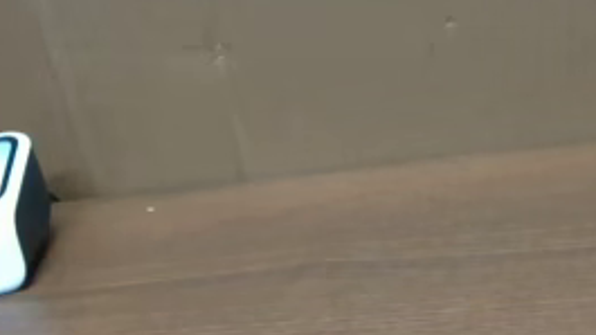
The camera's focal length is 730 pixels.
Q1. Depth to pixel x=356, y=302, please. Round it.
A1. approx. 45cm

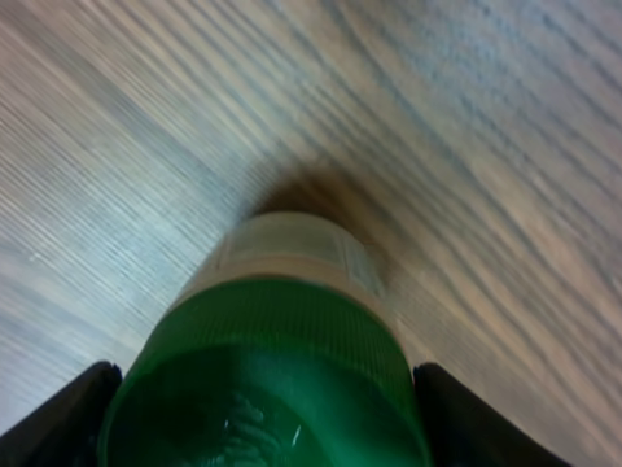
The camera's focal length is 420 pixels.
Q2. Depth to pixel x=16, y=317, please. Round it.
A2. approx. 20cm

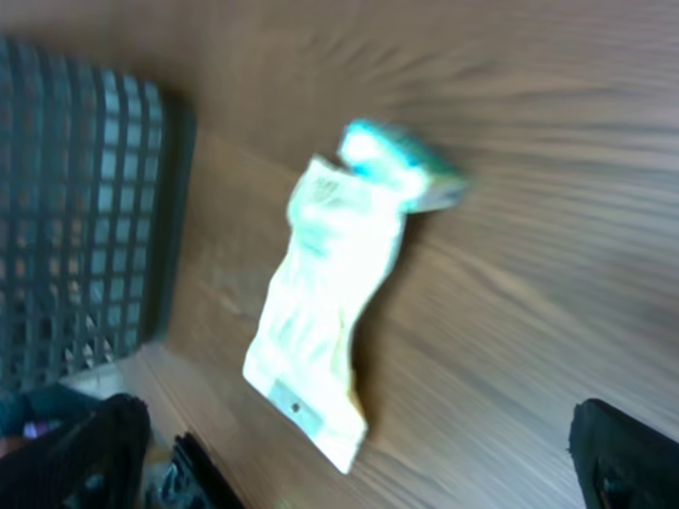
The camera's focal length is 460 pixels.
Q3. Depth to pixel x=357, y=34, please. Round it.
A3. approx. 37cm

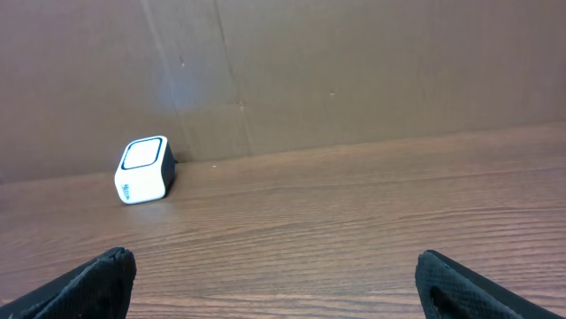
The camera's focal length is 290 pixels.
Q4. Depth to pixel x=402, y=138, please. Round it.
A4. approx. 60cm

